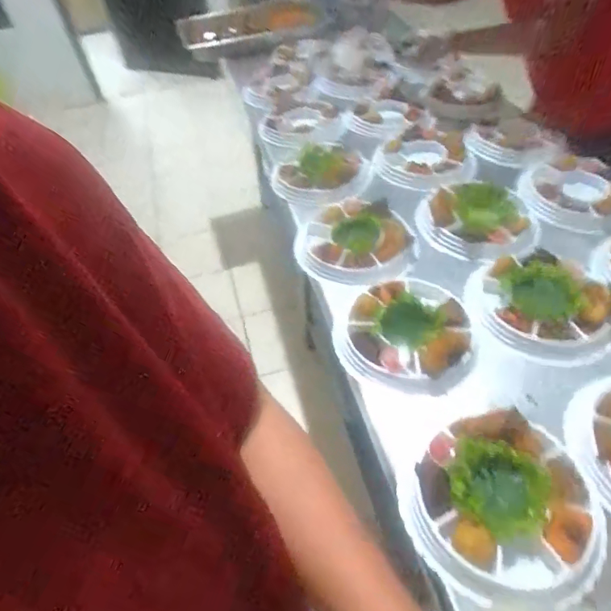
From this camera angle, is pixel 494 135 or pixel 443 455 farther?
pixel 494 135

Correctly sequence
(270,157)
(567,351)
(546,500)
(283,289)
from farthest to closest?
1. (283,289)
2. (270,157)
3. (567,351)
4. (546,500)

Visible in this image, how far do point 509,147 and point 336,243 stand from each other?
0.533 m

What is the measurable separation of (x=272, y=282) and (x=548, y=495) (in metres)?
1.768

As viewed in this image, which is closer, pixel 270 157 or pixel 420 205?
pixel 420 205

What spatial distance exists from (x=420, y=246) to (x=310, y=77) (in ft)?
2.545

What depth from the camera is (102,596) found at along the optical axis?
0.813ft

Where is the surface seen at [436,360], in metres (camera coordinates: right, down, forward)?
(0.191, 0.081, 0.657)

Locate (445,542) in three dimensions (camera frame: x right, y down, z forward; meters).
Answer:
(0.156, 0.264, 0.501)

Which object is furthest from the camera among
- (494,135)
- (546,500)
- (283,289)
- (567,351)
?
(283,289)

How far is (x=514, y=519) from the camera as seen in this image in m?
0.514

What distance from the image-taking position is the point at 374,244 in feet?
2.653

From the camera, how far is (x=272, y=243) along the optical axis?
2.166 meters

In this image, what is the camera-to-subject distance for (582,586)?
0.468 meters

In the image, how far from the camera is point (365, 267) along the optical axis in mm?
799

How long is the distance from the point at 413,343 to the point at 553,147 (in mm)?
659

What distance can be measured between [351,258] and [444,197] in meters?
0.279

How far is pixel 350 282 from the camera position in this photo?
2.618 ft

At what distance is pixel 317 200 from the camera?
956mm

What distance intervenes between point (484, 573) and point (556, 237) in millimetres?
660

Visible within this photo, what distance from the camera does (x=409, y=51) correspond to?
118.1 centimetres

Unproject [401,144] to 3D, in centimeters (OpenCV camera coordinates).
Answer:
(22.3, -37.6, 105.2)

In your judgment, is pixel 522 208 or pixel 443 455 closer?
pixel 443 455
